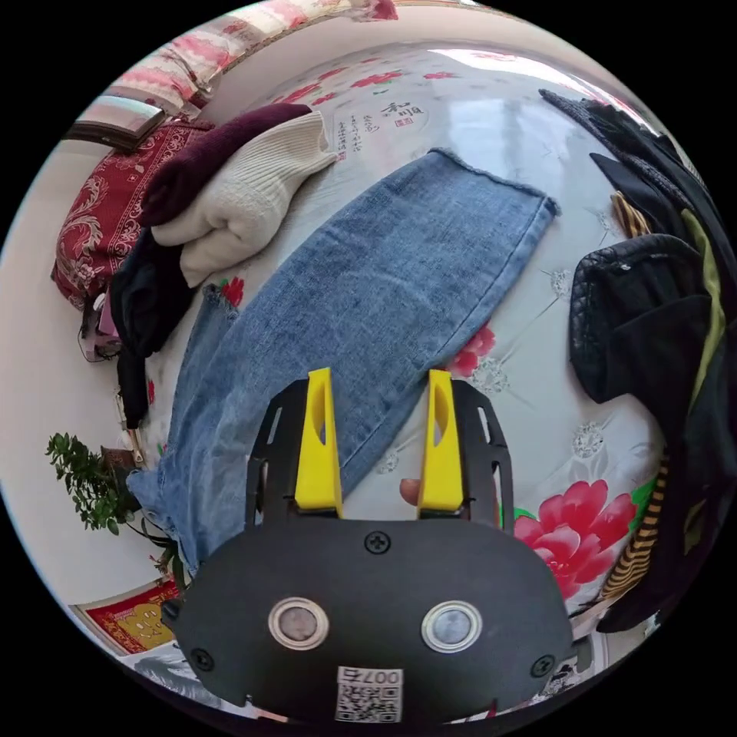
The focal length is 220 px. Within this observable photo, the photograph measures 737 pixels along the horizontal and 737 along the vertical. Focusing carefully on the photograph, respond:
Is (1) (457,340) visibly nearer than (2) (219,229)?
Yes

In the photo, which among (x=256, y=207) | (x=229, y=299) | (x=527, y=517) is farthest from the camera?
(x=229, y=299)

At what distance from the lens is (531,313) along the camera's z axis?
14.9 cm

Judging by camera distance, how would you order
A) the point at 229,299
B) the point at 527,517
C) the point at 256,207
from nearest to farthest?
the point at 527,517 < the point at 256,207 < the point at 229,299

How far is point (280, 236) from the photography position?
0.858 feet

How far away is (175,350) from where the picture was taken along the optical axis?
38.3 centimetres

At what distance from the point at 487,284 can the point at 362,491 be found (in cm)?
22.7

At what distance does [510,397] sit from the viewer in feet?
0.510

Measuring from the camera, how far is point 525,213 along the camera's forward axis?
0.462 feet

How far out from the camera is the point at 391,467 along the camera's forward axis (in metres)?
0.193

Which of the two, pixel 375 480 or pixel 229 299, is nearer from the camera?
pixel 375 480

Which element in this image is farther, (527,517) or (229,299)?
(229,299)

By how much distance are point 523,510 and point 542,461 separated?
0.050m

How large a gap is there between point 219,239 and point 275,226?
0.098 m

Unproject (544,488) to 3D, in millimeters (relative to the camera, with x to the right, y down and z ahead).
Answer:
(157, 98, 137)

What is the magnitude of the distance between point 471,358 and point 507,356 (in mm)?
31

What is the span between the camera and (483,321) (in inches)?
6.31

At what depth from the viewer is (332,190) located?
0.762ft

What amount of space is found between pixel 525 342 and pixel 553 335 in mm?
28

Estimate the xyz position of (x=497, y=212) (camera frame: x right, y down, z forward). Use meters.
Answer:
(0.128, -0.162, 0.153)

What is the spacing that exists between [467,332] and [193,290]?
513mm

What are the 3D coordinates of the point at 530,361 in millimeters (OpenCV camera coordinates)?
(136, -13, 149)

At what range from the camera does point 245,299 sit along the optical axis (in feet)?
0.922
